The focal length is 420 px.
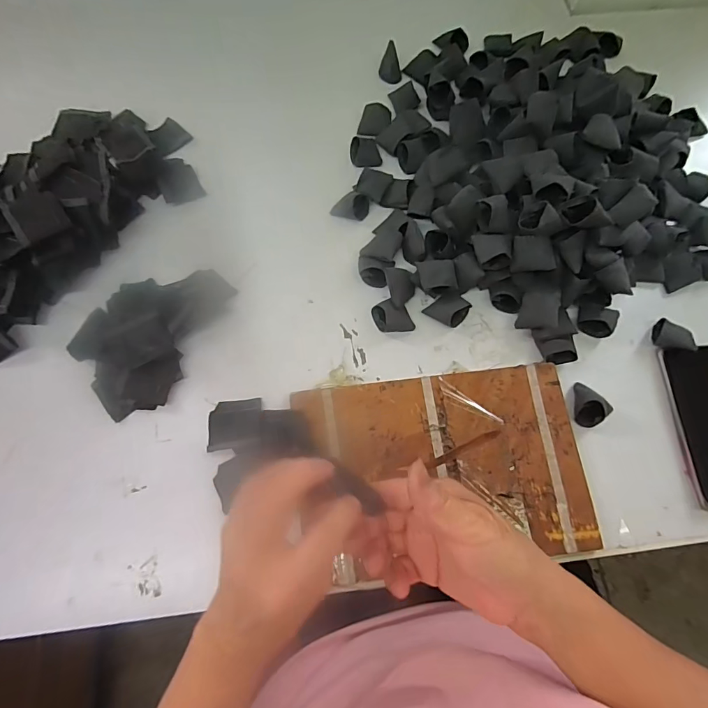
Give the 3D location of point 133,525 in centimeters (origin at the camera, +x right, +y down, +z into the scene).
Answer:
(-20.9, 16.2, 39.5)

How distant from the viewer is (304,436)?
0.411 metres

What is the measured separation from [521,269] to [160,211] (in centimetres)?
41.7

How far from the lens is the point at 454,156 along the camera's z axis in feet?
1.579

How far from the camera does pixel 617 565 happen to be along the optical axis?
1089mm

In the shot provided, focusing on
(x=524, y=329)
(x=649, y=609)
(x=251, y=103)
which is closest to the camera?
(x=524, y=329)

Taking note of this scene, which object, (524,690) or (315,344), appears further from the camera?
(315,344)

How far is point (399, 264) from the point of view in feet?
1.577

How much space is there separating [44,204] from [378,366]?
1.234 feet

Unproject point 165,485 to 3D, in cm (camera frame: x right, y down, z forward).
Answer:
(-18.3, 12.8, 40.7)

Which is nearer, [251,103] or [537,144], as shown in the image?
[537,144]

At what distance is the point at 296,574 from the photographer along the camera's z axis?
0.209m

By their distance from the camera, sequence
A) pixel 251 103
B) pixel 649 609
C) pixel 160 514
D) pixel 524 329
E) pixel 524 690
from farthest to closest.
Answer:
pixel 649 609
pixel 251 103
pixel 524 329
pixel 160 514
pixel 524 690

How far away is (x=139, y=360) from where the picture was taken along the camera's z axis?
41.6cm

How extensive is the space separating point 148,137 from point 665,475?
2.288 ft

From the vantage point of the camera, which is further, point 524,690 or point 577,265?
point 577,265

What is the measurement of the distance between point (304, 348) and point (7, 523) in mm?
328

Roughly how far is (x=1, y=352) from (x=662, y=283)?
2.357 feet

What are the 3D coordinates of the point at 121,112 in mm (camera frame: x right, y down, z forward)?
(-302, -314, 541)

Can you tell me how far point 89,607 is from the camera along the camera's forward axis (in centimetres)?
37.8

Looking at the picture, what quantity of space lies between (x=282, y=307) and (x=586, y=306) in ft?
1.081

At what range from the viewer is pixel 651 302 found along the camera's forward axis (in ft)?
1.533

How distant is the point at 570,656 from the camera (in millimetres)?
240
